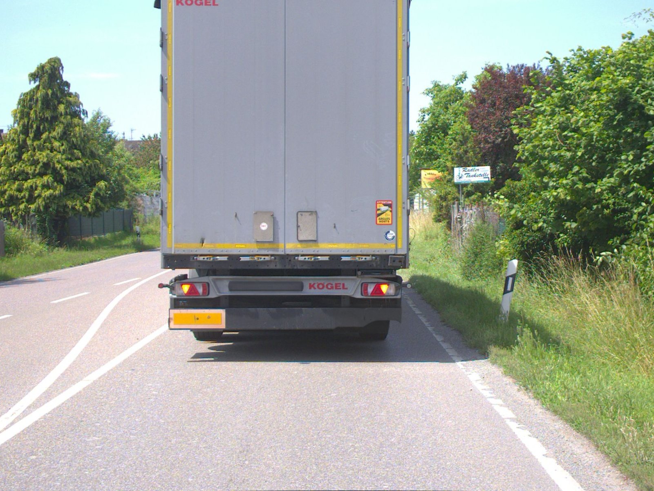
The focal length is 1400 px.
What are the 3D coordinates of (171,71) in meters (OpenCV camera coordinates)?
(-1.54, -1.70, 13.84)

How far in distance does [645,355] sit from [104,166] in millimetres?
42504

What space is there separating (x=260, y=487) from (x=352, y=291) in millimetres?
6423

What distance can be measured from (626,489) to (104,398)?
17.3ft

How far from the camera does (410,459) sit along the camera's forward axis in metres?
8.82

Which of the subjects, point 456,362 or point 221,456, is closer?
point 221,456

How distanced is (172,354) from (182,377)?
1.90m

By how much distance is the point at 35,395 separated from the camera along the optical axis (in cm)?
1184

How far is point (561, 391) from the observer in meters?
11.5

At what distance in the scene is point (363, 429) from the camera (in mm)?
10018

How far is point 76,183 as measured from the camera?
179 ft

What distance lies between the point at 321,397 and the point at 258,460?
3105mm

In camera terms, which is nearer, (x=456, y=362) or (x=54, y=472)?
(x=54, y=472)

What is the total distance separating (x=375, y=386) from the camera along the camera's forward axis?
1271cm

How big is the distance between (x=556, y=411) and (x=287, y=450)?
8.58 ft

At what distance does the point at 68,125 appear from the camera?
55509 millimetres

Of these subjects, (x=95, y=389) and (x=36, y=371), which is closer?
(x=95, y=389)

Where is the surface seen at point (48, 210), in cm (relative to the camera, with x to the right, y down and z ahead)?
(-1073, -136, 5410)

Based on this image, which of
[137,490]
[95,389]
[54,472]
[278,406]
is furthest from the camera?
[95,389]

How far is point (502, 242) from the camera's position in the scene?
29.6m

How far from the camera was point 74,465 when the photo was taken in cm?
859

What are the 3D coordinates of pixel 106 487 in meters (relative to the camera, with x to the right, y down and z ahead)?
(-1.24, 1.35, 7.90)

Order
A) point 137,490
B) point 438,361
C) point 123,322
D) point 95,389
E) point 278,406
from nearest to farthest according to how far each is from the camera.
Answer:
point 137,490 → point 278,406 → point 95,389 → point 438,361 → point 123,322
